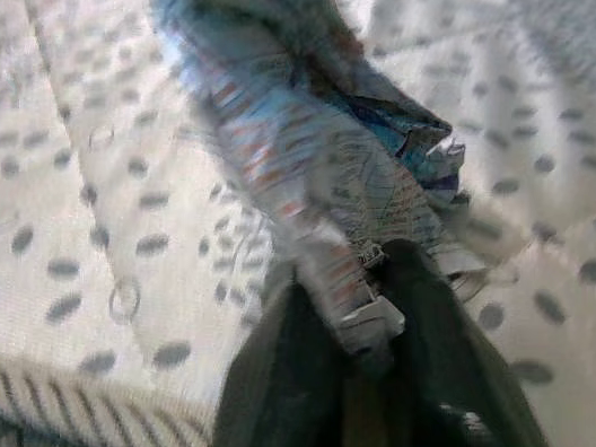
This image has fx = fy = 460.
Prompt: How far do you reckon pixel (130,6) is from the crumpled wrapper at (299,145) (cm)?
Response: Around 19.2 cm.

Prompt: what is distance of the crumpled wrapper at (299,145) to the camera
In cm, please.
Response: 8.1 cm from the camera.

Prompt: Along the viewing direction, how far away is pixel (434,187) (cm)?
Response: Estimated at 13.1 cm.

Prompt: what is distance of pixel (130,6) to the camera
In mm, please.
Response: It's roughly 228 mm from the lens.

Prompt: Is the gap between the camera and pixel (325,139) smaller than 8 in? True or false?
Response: True.

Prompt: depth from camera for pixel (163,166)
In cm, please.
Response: That's 14.8 cm.

